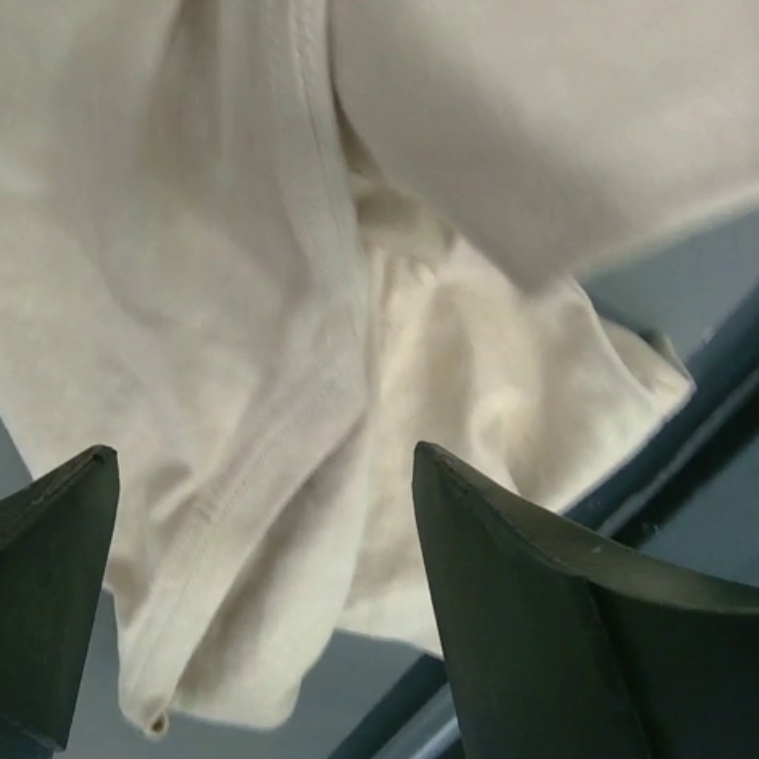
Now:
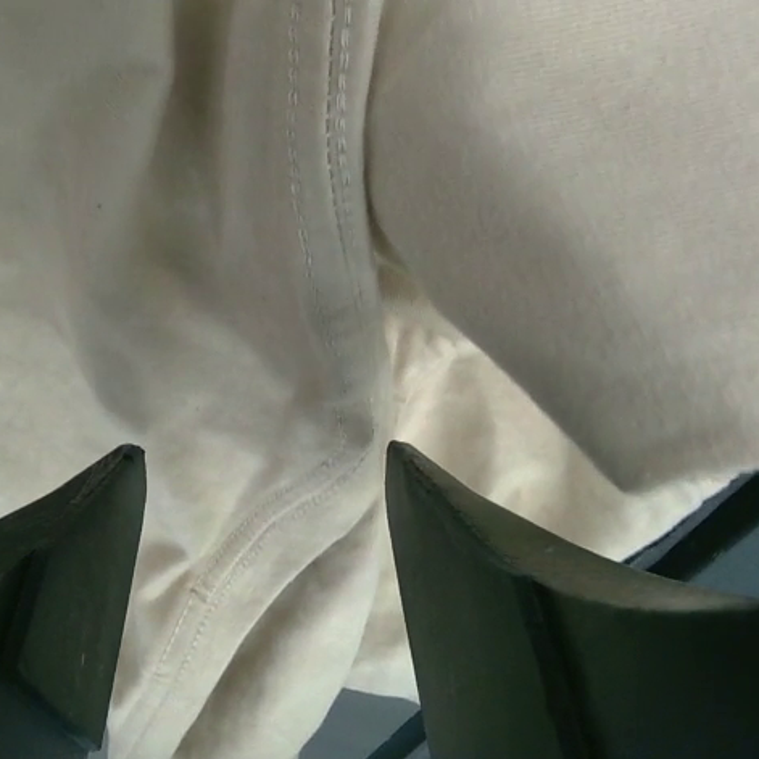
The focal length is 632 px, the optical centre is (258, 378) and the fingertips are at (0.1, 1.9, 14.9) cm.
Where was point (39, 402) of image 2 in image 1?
[65, 321]
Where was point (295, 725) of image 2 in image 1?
[295, 650]
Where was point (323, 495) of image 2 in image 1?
[314, 404]
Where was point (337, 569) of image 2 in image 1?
[330, 485]
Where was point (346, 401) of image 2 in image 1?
[332, 312]
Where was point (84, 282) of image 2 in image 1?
[106, 195]
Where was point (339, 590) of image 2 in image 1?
[332, 506]
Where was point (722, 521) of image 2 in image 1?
[712, 451]
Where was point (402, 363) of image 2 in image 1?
[387, 288]
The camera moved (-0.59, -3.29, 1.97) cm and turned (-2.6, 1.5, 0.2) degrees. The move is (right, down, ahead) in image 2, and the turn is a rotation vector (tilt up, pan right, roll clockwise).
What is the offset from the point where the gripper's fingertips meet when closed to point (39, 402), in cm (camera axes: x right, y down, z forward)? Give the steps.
In image 1: (65, 321)
Lens distortion: small
With the camera's turn undone = (65, 321) rotated by (2.6, -1.5, -0.2) degrees = (45, 292)
Parallax in y = 292 - 402 = -110 px
Pixels from centre = 292 - 378 = -86 px
Depth = (focal length * move down - pixels from centre * move ahead) / parallax = (632 * (-3.29) - (-86) * 1.97) / (-110) = (-2079.28 - (-169.42)) / (-110) = -1909.86 / (-110) = 17.4 cm
Right of the camera = (x - centre x) * depth / focal length = (39 - 258) * 17.4 / 632 = -6.0 cm
Down from the camera = (y - centre y) * depth / focal length = (402 - 378) * 17.4 / 632 = 0.7 cm
Offset = (right, down, depth) - fingertips = (-6.0, 0.7, 17.4) - (0.1, 1.9, 14.9) = (-6.1, -1.2, 2.5) cm
If I closed now, would that point be between the fingertips? no
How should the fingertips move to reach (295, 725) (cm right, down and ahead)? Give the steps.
In image 1: (295, 650)
Lens distortion: small
With the camera's turn undone = (295, 650) rotated by (2.6, -1.5, -0.2) degrees = (279, 616)
Parallax in y = 616 - 725 = -109 px
Pixels from centre = 616 - 378 = 238 px
Depth = (focal length * move down - pixels from centre * move ahead) / parallax = (632 * (-3.29) - 238 * 1.97) / (-109) = (-2079.28 - 468.86) / (-109) = -2548.14 / (-109) = 23.4 cm
Right of the camera ~ 1.4 cm
Down from the camera ~ 13.0 cm
Offset = (right, down, depth) - fingertips = (1.4, 13.0, 23.4) - (0.1, 1.9, 14.9) = (1.3, 11.1, 8.5) cm
If I closed now, would that point be between the fingertips? no
